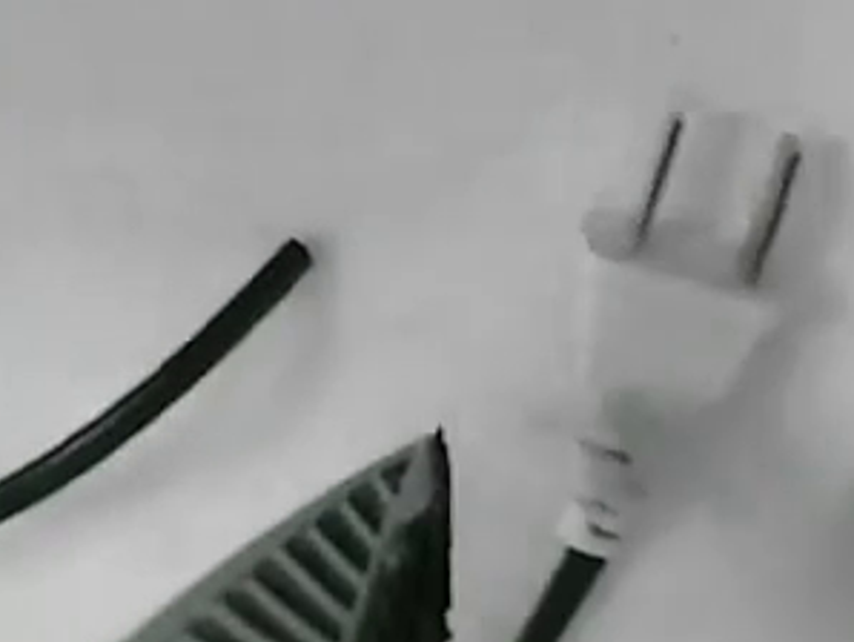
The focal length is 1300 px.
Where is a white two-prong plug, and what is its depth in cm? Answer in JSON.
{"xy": [677, 305], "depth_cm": 14.7}
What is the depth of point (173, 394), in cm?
14.7
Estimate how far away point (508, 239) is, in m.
0.145
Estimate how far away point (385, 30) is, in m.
0.137
